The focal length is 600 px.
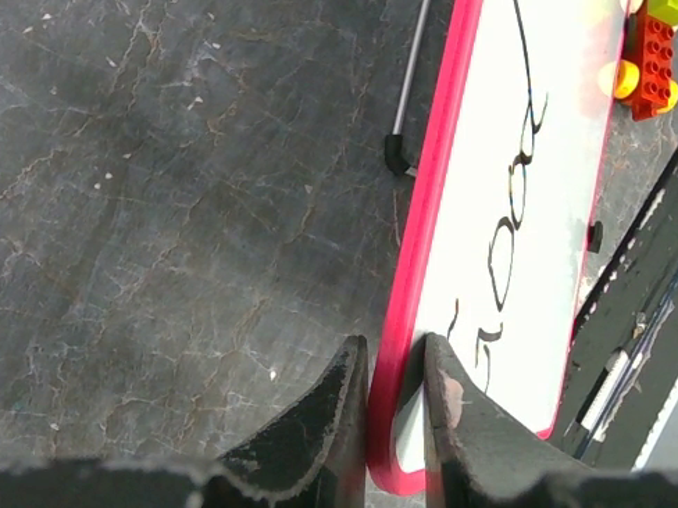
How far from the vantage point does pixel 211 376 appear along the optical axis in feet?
1.060

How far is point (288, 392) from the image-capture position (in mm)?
340

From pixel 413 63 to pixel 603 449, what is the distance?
12.33 inches

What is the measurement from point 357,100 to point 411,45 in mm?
54

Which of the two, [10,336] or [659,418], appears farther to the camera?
[659,418]

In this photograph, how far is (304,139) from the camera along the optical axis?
34.9 cm

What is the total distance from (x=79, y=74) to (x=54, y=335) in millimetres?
125

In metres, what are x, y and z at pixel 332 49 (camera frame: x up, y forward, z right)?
(0.120, 0.358, -0.003)

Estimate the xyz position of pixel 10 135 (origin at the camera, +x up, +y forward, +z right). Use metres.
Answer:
(0.054, 0.292, -0.149)

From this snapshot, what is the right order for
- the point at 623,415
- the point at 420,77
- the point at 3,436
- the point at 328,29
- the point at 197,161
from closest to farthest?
the point at 3,436 < the point at 197,161 < the point at 328,29 < the point at 420,77 < the point at 623,415

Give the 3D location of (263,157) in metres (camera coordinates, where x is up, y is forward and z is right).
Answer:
(0.053, 0.339, -0.041)

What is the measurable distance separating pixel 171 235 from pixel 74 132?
0.065m

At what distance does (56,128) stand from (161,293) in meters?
0.092

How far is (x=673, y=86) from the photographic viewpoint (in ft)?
1.493

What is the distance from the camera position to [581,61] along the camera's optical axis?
0.853 ft

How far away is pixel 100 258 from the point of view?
0.304 meters

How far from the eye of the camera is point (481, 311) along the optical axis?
0.574 feet

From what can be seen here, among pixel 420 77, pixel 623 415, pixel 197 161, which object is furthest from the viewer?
pixel 623 415

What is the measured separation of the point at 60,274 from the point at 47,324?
0.024 metres

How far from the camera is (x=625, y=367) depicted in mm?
446

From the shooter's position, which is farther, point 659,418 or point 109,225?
point 659,418

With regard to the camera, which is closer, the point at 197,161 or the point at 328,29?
the point at 197,161

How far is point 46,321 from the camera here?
29.4 centimetres
